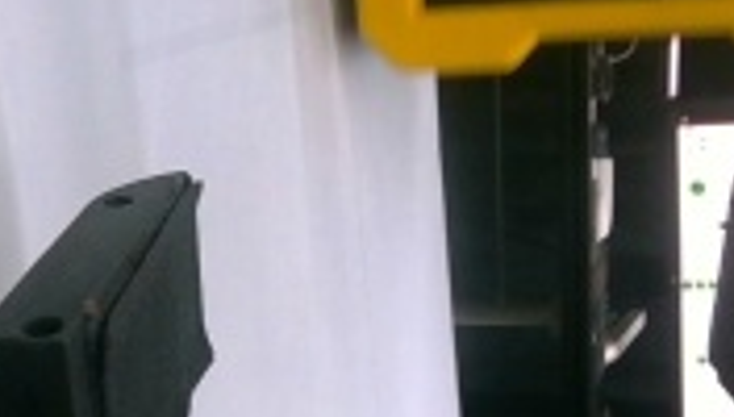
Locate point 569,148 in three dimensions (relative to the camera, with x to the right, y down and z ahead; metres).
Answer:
(0.274, -0.082, 1.225)

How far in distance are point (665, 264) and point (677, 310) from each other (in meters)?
0.080

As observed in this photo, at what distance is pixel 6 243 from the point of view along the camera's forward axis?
0.122 metres

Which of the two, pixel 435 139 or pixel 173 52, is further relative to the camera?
pixel 435 139

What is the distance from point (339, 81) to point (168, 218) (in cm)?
18.7

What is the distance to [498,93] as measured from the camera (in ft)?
5.128

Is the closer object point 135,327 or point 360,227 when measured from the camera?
point 135,327

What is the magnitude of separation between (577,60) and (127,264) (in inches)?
47.16

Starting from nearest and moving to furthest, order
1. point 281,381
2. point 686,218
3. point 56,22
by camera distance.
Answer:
1. point 56,22
2. point 281,381
3. point 686,218

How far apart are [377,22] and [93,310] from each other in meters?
0.195

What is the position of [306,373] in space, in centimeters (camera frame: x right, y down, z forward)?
(-1.6, 4.3, 23.9)

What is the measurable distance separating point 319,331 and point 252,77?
0.257ft

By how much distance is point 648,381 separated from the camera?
1537mm

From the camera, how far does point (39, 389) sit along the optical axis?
68 millimetres

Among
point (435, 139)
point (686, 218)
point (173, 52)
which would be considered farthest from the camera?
point (686, 218)

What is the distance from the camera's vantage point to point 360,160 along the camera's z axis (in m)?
0.292

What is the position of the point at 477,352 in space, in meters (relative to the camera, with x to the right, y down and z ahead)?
(0.201, 0.260, 1.638)

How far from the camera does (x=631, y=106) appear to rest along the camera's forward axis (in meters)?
1.516

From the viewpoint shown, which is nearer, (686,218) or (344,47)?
(344,47)

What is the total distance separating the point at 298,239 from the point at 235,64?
0.184ft

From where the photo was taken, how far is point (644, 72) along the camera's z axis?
60.42 inches

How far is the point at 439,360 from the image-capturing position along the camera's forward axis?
41.8 centimetres

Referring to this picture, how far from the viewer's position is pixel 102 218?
88 millimetres
